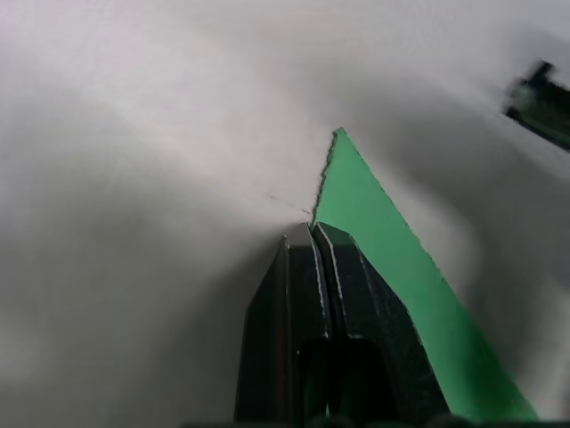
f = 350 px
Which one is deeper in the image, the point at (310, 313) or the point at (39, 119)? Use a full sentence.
Out of the point at (39, 119) and the point at (310, 313), the one further from the camera is the point at (39, 119).

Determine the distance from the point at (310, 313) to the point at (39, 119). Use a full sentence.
The distance from the point at (310, 313) to the point at (39, 119) is 96 mm.

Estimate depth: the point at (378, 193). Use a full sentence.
The point at (378, 193) appears at a camera distance of 112 mm.

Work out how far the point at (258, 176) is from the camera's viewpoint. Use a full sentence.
From the viewpoint of this photo, the point at (258, 176) is 106 mm away.

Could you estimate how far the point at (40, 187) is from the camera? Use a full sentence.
The camera sees the point at (40, 187) at a depth of 91 mm.

